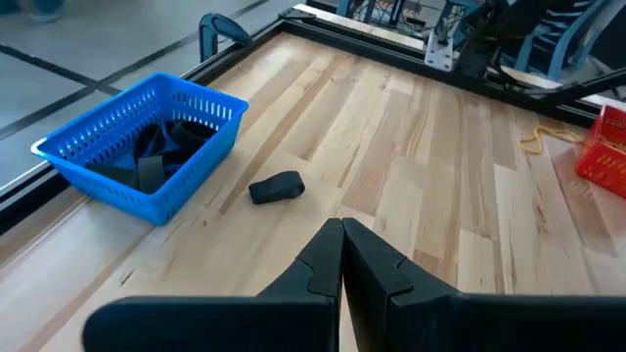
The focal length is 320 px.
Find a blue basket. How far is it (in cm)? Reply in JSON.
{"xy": [94, 140], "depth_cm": 28.7}
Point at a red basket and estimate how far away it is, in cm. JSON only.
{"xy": [601, 165], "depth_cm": 41.3}
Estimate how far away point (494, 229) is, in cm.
34.2
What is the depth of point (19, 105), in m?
1.626
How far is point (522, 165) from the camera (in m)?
0.436
